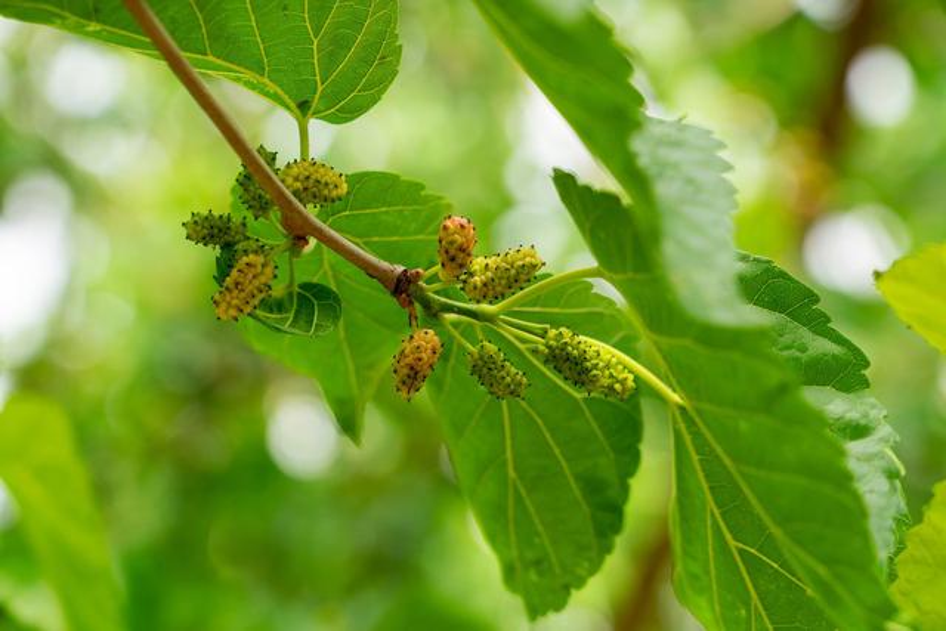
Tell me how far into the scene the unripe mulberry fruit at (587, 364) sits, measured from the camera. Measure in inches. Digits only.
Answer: 11.9
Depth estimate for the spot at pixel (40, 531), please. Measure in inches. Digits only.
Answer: 17.3
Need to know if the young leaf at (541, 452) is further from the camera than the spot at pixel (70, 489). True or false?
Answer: False
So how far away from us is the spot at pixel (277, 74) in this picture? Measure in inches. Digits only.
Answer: 12.5
